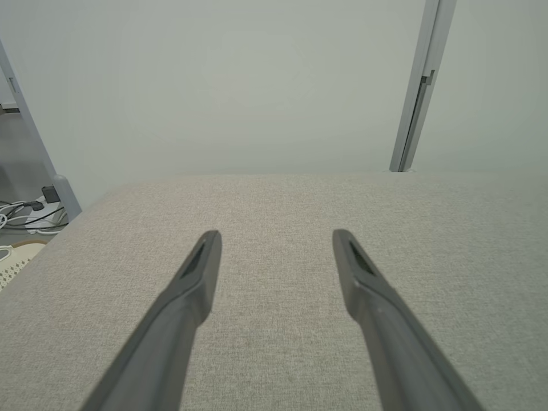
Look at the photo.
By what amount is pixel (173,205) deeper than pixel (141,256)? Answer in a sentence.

Compared with pixel (141,256), pixel (173,205) is farther from the lens by 0.097 meters.

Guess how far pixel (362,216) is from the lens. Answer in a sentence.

Measured from the camera, pixel (362,216) is 0.362 meters away.

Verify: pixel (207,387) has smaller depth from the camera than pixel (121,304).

Yes.

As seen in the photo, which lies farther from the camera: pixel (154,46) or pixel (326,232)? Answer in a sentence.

Measured from the camera, the farther of pixel (154,46) and pixel (326,232) is pixel (154,46).

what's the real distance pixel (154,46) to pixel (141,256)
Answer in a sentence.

From pixel (154,46) to pixel (141,256) it is 0.553 meters.

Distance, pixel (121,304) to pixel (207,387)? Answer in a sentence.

The distance from pixel (121,304) to pixel (207,387) is 0.122 meters.

